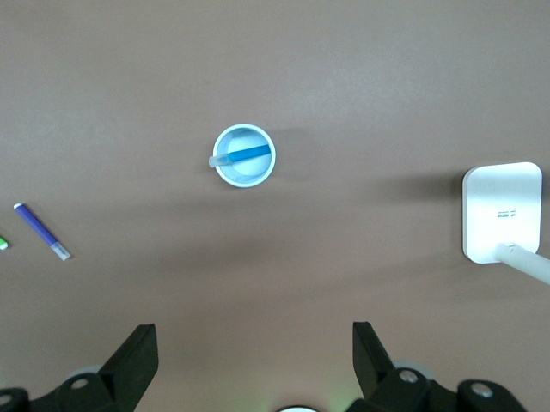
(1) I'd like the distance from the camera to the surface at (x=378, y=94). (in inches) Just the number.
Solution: 21.2
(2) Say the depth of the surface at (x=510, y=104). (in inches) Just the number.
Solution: 20.9
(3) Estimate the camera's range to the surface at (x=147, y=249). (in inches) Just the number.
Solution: 24.3
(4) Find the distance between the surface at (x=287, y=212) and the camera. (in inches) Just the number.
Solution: 23.2
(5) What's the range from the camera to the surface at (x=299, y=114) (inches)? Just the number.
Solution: 21.8
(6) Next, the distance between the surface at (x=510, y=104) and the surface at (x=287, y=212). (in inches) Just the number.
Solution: 15.9
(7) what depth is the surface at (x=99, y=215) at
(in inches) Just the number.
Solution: 24.0
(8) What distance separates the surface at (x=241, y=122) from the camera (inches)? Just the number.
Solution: 22.1
